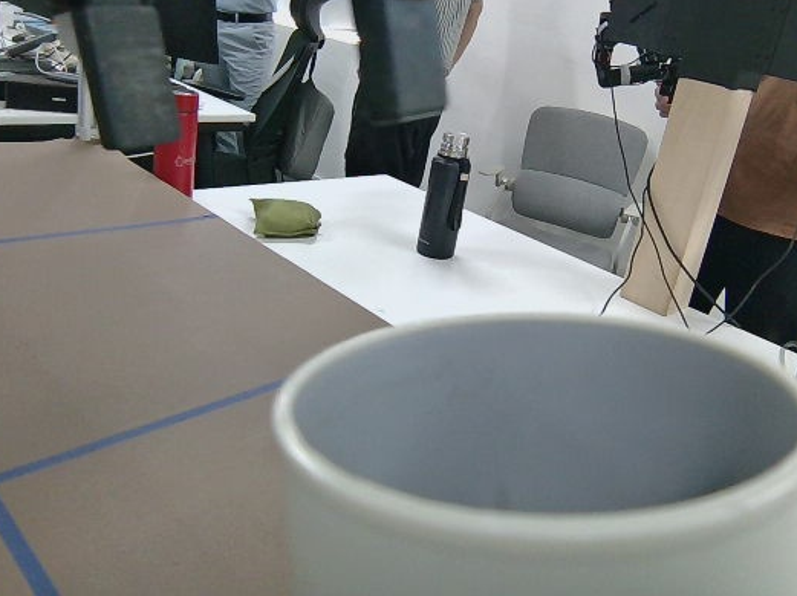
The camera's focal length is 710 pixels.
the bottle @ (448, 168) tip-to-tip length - 22.6 centimeters
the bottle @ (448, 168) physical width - 6.5 centimeters
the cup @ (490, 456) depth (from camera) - 15.3 centimeters
